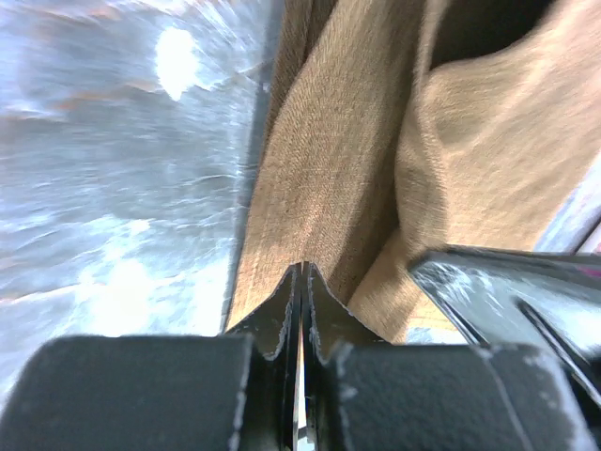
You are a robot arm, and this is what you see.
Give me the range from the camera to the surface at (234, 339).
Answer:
3.4 centimeters
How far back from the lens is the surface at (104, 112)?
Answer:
10.0 centimeters
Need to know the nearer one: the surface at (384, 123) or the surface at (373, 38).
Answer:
The surface at (373, 38)
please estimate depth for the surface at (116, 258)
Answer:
12.8 centimeters
